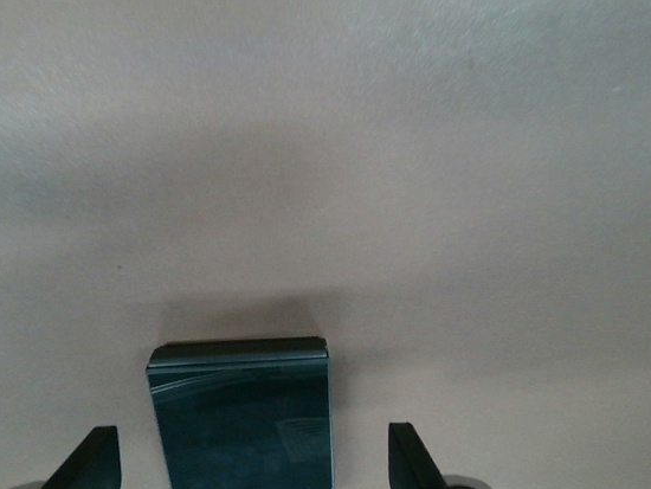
**Question:** How far are the fingers' ends from the phone at pixel 245,428, in centimeters? No need to be exact. Digits only.
**Answer:** 2

